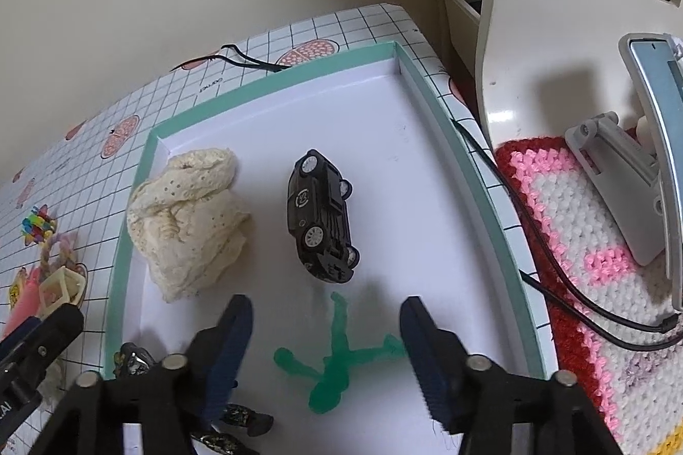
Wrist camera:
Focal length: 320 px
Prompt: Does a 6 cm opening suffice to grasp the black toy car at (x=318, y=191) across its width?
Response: Yes

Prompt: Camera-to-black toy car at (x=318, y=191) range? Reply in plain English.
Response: 16.0 cm from the camera.

